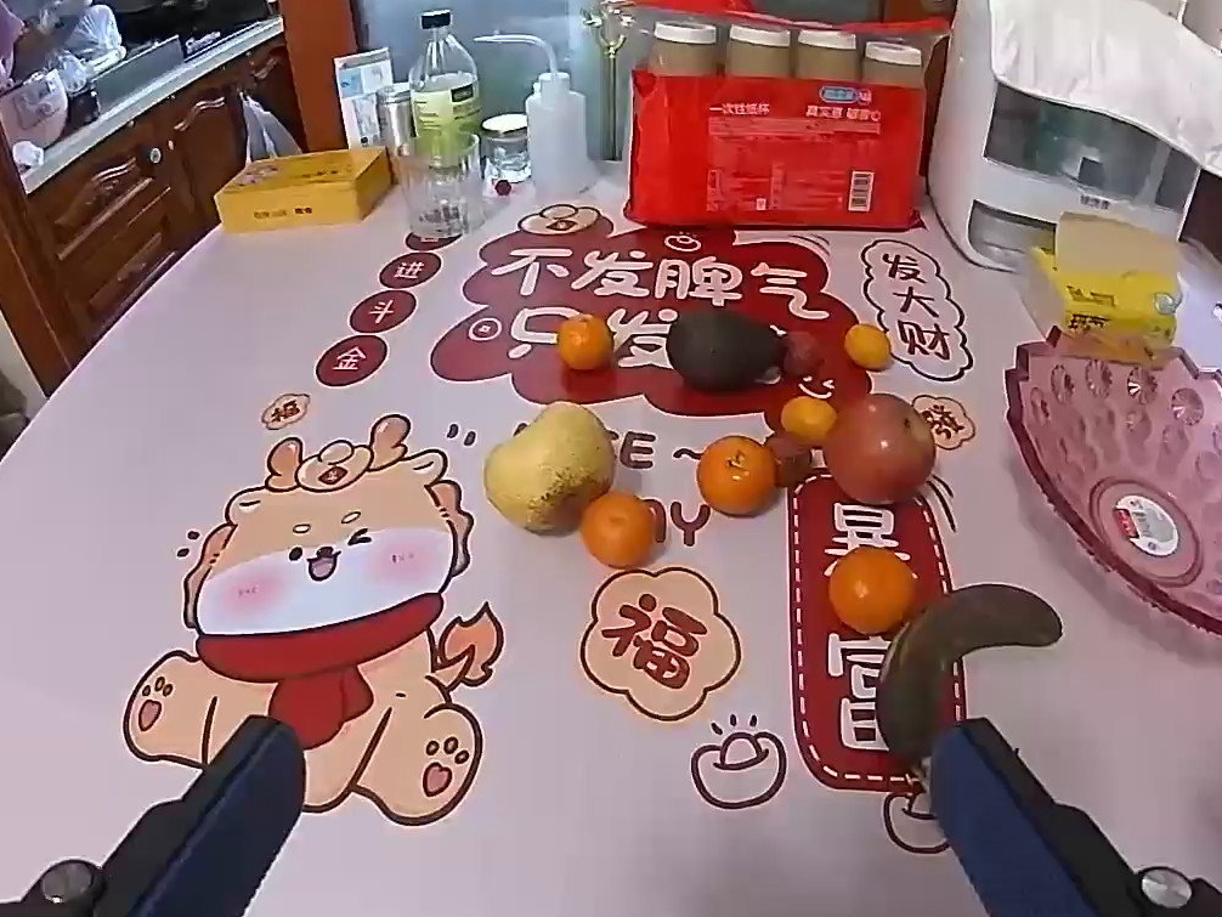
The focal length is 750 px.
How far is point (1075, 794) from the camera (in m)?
0.306
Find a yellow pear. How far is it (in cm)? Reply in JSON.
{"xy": [542, 475], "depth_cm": 38.5}
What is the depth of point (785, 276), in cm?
61.3
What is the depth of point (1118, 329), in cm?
52.0
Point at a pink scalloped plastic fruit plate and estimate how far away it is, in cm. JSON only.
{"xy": [1183, 492], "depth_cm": 42.8}
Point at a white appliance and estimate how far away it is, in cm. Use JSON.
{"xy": [1082, 97], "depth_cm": 45.6}
